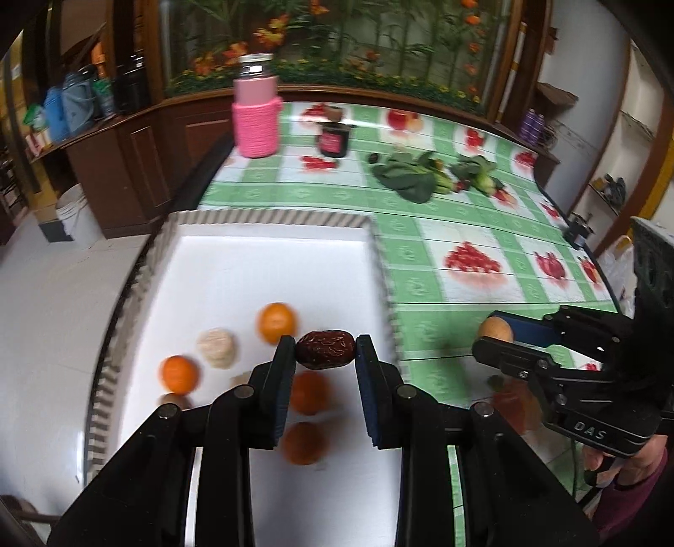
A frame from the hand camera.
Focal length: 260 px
Which has the larger distance to the camera, the date at x=324, y=356 or the surface at x=169, y=275? Reply in plain English. It's the surface at x=169, y=275.
Tell me how far it is between the dark jar at x=334, y=141 and the surface at x=375, y=393. Use inches. Reply in plain English. Just about 16.7 inches.
Which sits further from the lens, the tray at x=270, y=261 or the oranges at x=276, y=322? Reply in plain English. That would be the tray.
The dark jar at x=334, y=141 and the surface at x=267, y=407: which of them is farther from the lens? Reply in plain English. The farther one is the dark jar at x=334, y=141.
Measure the straight-line distance from the oranges at x=276, y=322 to the pink knitted bottle at x=256, y=122. Use inches. Reply in plain English. I'd say 13.3 inches.
closer to camera: the pink knitted bottle at x=256, y=122 or the surface at x=116, y=229? Reply in plain English. The pink knitted bottle at x=256, y=122 is closer.
Tell me if the surface at x=177, y=151 is farther away than the surface at x=375, y=393. (Y/N) Y.
